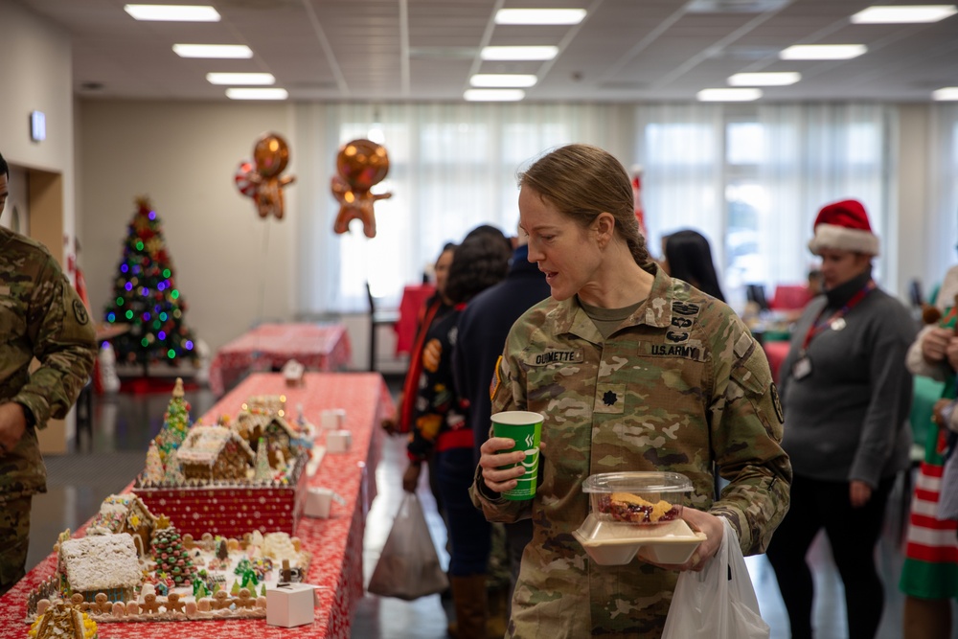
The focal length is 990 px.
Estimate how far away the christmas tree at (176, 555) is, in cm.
209.8
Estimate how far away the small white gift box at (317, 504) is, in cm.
271.7
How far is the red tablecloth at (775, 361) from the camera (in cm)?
740.6
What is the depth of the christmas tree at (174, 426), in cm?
251.6
